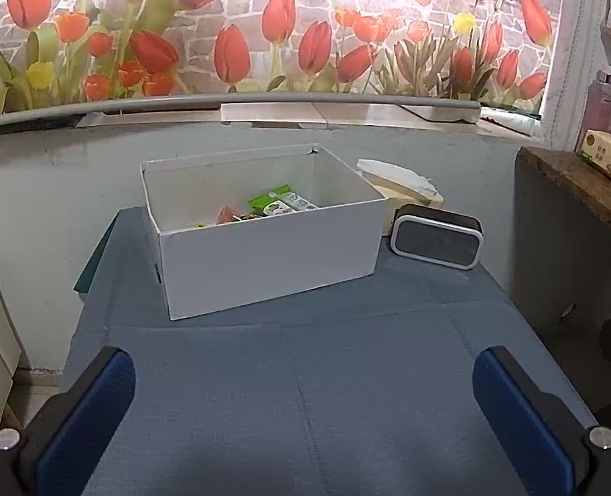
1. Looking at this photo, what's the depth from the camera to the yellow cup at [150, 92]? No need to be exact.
I can't find the yellow cup in this picture.
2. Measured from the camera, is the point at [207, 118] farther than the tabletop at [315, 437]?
Yes.
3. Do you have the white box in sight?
Yes.
